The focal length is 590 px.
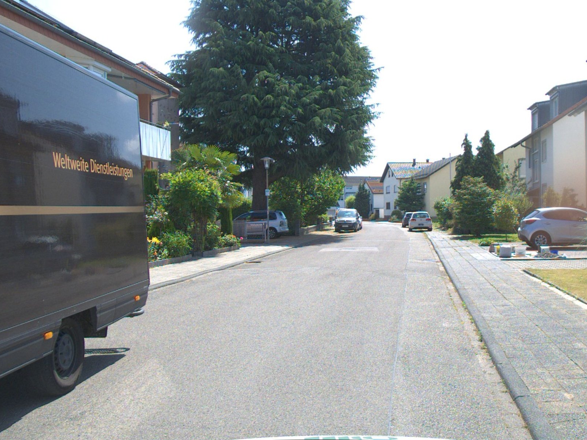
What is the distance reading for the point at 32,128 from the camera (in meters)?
4.58

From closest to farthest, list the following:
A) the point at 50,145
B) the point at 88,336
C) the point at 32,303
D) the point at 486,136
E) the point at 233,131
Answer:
the point at 32,303
the point at 50,145
the point at 88,336
the point at 233,131
the point at 486,136

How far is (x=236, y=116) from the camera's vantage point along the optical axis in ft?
104

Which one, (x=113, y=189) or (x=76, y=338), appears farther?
(x=113, y=189)

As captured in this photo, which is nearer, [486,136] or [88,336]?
[88,336]

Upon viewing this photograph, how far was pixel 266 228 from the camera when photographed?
35.7 m

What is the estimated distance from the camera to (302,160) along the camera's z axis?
33.1m

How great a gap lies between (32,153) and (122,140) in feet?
5.81

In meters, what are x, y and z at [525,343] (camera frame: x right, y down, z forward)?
(2.72, 1.37, 6.83)

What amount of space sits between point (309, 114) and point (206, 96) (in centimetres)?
584

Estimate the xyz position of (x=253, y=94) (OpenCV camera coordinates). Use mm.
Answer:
(-2185, -6594, 32617)

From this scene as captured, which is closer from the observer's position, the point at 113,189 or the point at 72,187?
the point at 72,187

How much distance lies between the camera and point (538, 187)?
3975cm

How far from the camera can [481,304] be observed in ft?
32.3

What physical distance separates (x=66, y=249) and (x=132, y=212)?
150 cm

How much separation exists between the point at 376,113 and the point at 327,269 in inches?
950

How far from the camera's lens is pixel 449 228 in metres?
41.7

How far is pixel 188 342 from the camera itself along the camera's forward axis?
714cm

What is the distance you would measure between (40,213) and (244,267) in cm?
1341

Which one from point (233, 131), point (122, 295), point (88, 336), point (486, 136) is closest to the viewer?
point (88, 336)

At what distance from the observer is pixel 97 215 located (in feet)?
18.7

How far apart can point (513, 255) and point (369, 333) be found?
500 inches

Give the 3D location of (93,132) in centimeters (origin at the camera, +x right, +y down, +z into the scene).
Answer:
(-191, -80, 574)
